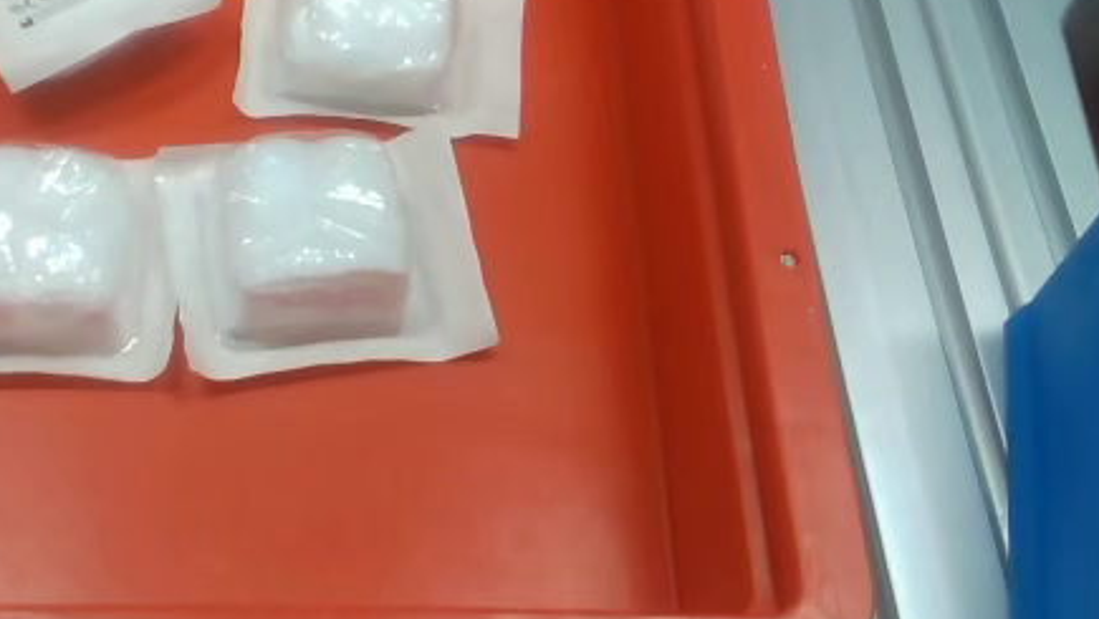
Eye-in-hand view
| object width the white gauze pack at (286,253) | 8 cm |
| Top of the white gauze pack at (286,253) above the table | 3 cm |
